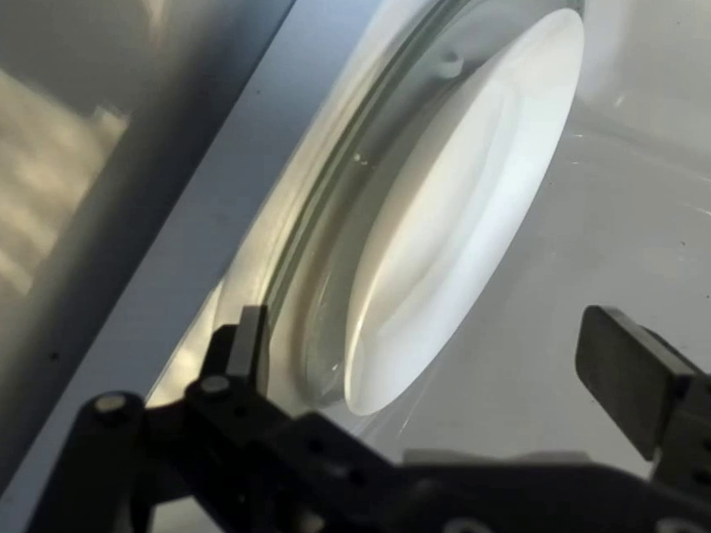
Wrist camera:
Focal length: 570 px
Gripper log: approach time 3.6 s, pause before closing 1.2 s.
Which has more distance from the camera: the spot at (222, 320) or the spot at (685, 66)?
spot at (685, 66)
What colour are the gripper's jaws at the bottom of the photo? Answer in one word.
Black
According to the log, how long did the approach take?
The approach took 3.6 s.
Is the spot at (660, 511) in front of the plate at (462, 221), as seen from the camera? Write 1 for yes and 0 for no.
1
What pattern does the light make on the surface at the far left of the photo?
Soft, blurry streaks
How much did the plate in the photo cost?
The photo can't show what the plate cost, so I can't tell.
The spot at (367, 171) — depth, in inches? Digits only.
7.3
